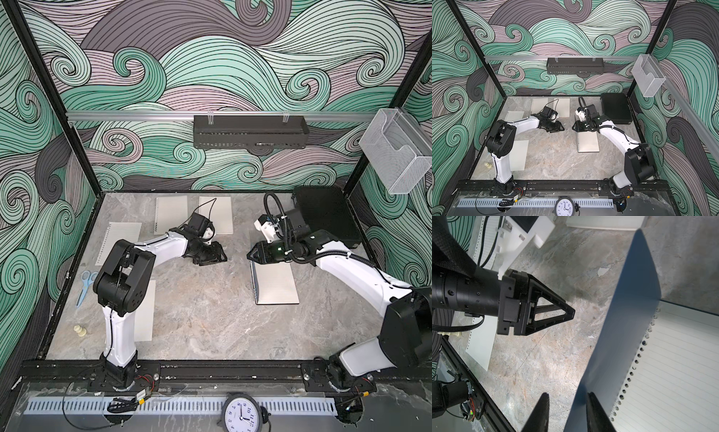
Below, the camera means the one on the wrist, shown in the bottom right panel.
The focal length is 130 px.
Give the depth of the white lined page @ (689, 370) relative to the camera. about 190 mm
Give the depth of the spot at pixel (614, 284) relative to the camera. about 236 mm
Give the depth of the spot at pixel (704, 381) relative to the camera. about 184 mm
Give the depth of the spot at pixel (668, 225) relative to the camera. about 209 mm
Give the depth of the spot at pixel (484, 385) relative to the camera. about 384 mm
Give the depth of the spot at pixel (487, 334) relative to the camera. about 390 mm
